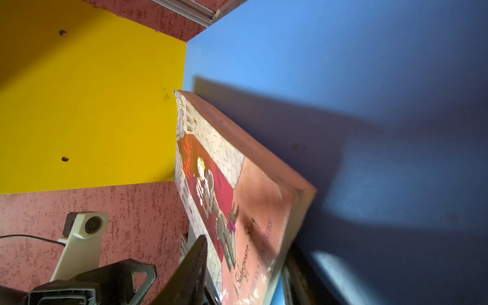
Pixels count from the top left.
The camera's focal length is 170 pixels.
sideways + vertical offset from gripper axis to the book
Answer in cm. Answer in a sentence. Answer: You'd go 0.4 cm right and 3.0 cm up.
